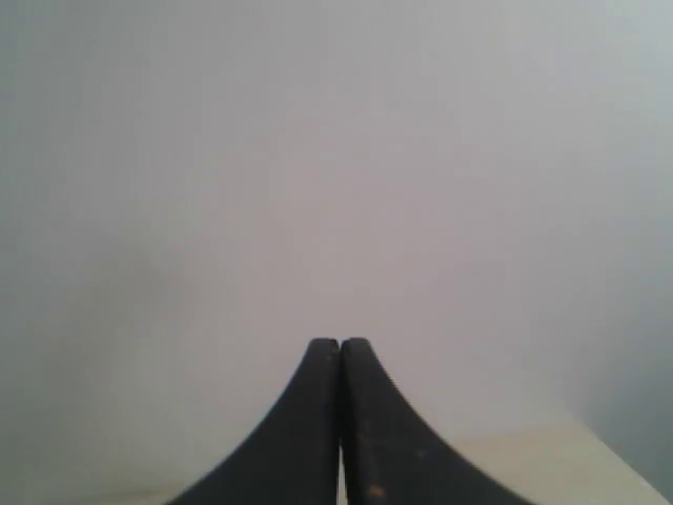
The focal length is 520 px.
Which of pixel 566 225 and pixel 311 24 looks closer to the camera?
pixel 311 24

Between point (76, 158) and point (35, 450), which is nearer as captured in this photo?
point (76, 158)

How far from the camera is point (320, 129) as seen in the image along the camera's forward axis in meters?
0.609

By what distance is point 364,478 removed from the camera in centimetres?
6.7

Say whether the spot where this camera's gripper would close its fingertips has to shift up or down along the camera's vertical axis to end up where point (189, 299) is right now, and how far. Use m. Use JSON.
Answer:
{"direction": "down", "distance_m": 0.051}

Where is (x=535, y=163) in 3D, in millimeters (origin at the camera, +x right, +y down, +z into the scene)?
(252, -85, 653)

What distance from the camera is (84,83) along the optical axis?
1.873 ft

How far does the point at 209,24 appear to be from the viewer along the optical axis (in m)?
0.568

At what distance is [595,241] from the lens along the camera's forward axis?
0.692 m

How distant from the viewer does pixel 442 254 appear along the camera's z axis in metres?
0.670

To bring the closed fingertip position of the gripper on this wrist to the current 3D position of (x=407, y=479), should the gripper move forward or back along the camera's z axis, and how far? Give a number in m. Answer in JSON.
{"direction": "back", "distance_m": 0.055}

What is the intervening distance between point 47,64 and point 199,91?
15.9cm

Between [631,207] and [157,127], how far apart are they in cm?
60.4

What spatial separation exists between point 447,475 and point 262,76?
568 millimetres

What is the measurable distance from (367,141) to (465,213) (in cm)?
15.7

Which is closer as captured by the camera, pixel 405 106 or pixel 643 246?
pixel 405 106

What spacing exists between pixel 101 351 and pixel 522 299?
1.799 ft

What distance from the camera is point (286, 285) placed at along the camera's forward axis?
25.89 inches

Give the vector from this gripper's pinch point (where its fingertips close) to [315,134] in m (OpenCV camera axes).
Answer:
(-0.024, -0.148, 0.490)

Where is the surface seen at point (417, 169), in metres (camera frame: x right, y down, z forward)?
(0.102, -0.076, 0.637)

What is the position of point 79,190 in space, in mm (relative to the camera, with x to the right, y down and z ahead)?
(-293, -46, 599)

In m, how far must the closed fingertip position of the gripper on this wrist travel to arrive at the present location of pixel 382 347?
0.591

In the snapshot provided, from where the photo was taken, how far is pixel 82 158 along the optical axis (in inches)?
23.23

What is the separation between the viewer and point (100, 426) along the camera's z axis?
2.229 feet

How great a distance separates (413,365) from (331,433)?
2.129ft
